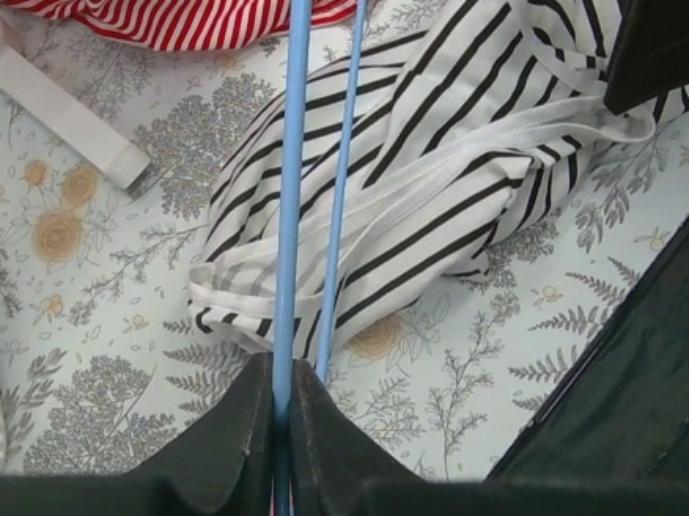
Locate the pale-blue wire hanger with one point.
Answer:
(293, 147)

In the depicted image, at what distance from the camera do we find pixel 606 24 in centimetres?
41.5

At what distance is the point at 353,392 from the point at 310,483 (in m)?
0.331

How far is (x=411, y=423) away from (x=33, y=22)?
1.408 ft

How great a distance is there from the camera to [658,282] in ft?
1.324

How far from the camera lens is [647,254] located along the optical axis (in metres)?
0.408

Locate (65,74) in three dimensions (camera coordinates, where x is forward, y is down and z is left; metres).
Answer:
(0.473, -0.144, 0.219)

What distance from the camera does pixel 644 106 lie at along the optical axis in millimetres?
405

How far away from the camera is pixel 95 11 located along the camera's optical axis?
0.388m

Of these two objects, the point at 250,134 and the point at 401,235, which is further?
the point at 250,134

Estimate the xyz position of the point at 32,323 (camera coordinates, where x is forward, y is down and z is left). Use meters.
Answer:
(0.424, 0.047, 0.225)

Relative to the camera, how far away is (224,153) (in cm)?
44.6

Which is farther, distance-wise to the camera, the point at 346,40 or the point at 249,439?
the point at 346,40

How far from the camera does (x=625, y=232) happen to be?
412mm

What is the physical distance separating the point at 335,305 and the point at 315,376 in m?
0.258

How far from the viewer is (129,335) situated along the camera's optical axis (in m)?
0.417

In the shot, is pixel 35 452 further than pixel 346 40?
No

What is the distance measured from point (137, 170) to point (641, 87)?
0.311 metres
